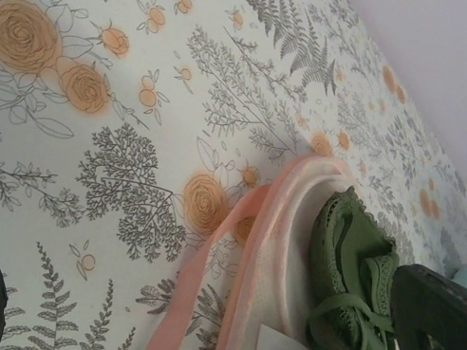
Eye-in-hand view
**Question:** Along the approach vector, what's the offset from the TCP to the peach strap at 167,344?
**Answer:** ~7.4cm

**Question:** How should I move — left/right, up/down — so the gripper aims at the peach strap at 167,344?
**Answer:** left 1.3cm; down 11.2cm

